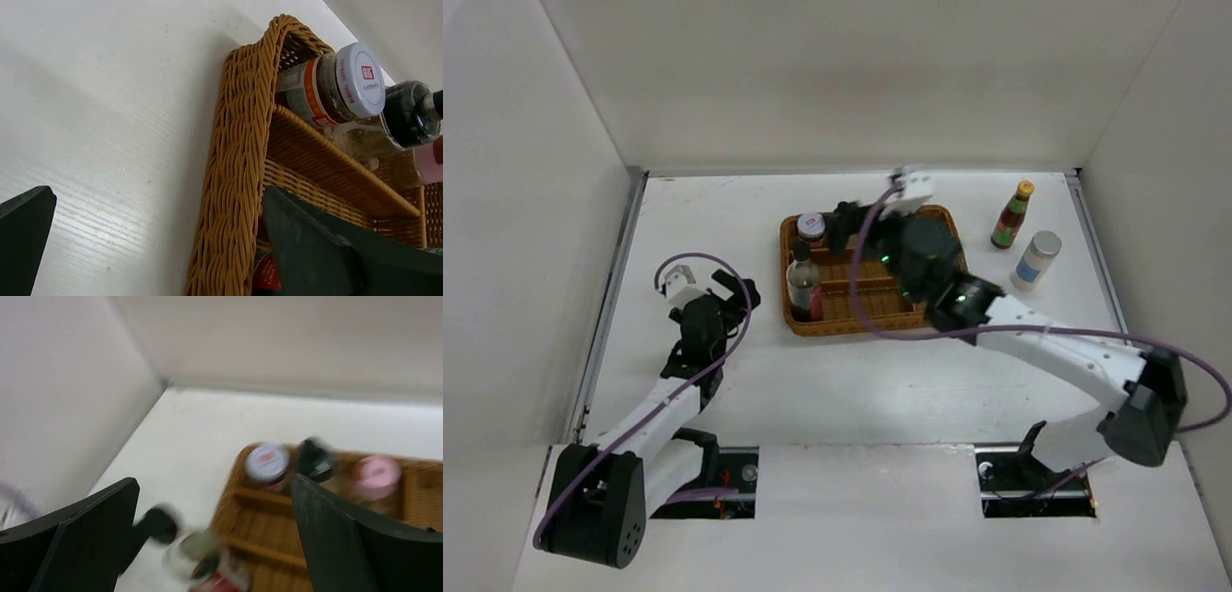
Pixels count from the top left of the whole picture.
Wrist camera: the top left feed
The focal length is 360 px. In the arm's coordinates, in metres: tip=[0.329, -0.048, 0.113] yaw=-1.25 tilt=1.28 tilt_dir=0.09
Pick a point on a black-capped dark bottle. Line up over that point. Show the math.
Black-capped dark bottle: at (422, 108)
Going straight down, the gripper lands at: (66, 221)
Offset right in the picture: about 0.256 m
Offset up in the picture: about 0.102 m
Picture right, in the arm's axes = (cos(yaw), sin(yaw)) = (cos(-1.25), sin(-1.25)) = (0.315, -0.949)
Picture up, in the arm's axes = (-sin(yaw), cos(yaw)) = (0.949, 0.315)
Move = offset right * picture right + offset up * picture up = 0.256 * (0.315, -0.949) + 0.102 * (0.949, 0.315) = (0.177, -0.211) m
Goal = tip + move = (0.329, -0.048) + (0.177, -0.211) = (0.506, -0.259) m
Length of the move = sqrt(0.177^2 + (-0.211)^2) = 0.275 m
Already lined up (within 0.02 m)? 0.275 >= 0.02, so no
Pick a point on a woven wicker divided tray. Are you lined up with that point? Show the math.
Woven wicker divided tray: at (223, 205)
Going straight down, the gripper lands at: (66, 221)
Offset right in the picture: about 0.106 m
Offset up in the picture: about 0.017 m
Picture right, in the arm's axes = (cos(yaw), sin(yaw)) = (cos(-1.25), sin(-1.25)) = (0.315, -0.949)
Picture up, in the arm's axes = (-sin(yaw), cos(yaw)) = (0.949, 0.315)
Move = offset right * picture right + offset up * picture up = 0.106 * (0.315, -0.949) + 0.017 * (0.949, 0.315) = (0.050, -0.095) m
Goal = tip + move = (0.329, -0.048) + (0.050, -0.095) = (0.379, -0.143) m
Length of the move = sqrt(0.050^2 + (-0.095)^2) = 0.107 m
Lined up (within 0.02 m)? 0.107 >= 0.02, so no
